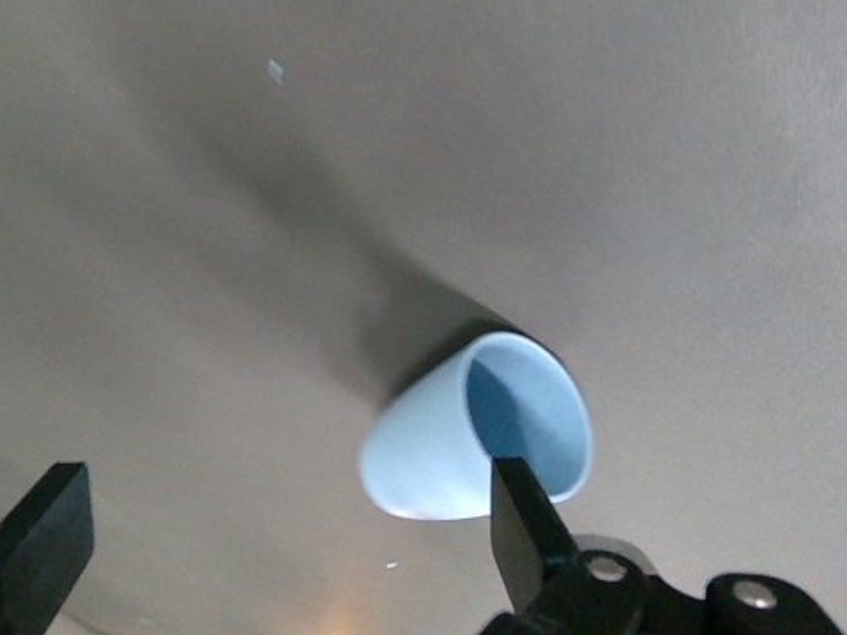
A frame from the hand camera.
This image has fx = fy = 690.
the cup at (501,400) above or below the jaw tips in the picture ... Above.
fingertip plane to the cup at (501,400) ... 0.18 m.
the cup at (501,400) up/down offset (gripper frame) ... 0.03 m down.
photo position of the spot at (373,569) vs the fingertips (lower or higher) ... Lower.
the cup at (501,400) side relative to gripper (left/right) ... Right.
